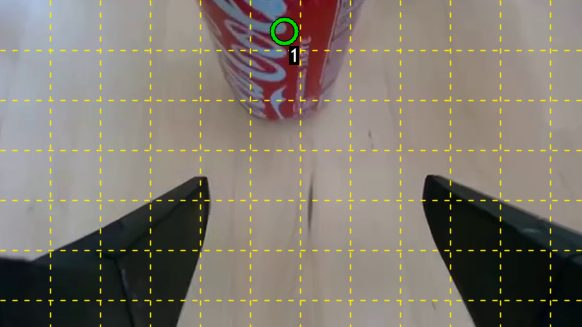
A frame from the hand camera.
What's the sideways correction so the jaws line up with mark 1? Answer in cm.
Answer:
1.0 cm to the left
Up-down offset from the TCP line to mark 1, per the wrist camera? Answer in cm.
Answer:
5.0 cm up
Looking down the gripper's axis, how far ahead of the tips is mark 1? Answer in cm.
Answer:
approximately 2.1 cm
